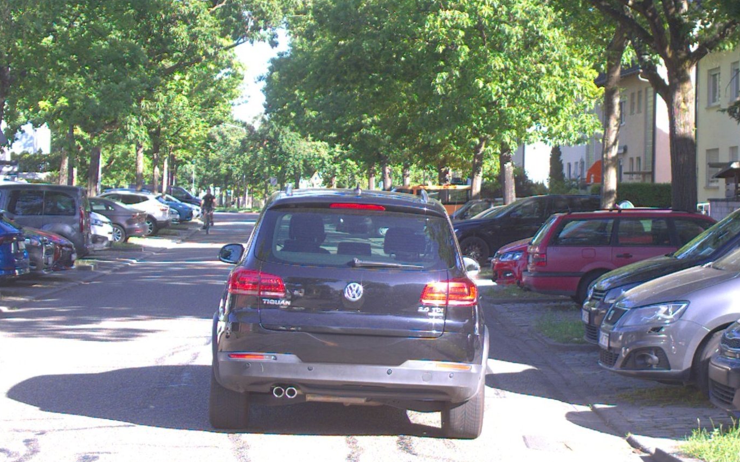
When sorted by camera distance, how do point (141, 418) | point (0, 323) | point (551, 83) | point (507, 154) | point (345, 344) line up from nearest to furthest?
point (345, 344) < point (141, 418) < point (0, 323) < point (551, 83) < point (507, 154)

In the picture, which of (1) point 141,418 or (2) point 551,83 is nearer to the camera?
(1) point 141,418

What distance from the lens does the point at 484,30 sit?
186ft

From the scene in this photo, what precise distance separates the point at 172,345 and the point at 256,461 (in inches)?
344

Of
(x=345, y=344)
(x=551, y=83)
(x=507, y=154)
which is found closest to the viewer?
(x=345, y=344)

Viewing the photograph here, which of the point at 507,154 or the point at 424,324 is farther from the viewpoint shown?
the point at 507,154

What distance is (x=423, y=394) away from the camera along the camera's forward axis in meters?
11.4

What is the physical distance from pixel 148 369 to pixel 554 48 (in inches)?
1695

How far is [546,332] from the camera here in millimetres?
22834

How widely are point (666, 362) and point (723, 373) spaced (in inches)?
69.2

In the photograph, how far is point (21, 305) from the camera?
1098 inches

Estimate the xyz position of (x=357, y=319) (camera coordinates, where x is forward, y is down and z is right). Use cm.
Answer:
(1144, 54, -8)

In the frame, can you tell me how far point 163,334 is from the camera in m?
21.6

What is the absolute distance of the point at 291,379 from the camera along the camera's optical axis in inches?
442

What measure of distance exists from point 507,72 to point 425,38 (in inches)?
166

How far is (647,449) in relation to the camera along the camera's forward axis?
13000 millimetres

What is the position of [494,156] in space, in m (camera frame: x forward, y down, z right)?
(66.70, -2.67, 4.46)

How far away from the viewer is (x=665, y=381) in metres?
15.0

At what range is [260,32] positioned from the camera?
197ft

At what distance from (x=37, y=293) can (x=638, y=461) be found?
2024cm

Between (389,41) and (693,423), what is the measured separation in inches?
1712

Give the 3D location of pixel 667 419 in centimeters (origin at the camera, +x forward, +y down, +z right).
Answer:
(1466, 148, 235)

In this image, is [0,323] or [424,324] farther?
[0,323]
